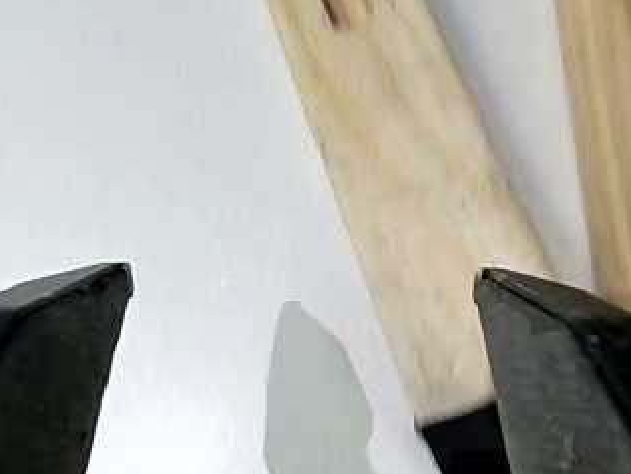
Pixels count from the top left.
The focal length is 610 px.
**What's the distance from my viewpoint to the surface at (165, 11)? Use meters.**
0.170m

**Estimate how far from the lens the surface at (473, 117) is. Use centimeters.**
13.2cm

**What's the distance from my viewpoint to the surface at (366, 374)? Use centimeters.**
13.8cm

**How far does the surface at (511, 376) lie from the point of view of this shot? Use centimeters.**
8.5cm

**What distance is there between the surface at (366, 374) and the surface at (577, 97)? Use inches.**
3.2in

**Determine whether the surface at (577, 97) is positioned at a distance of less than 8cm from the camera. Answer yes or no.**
no

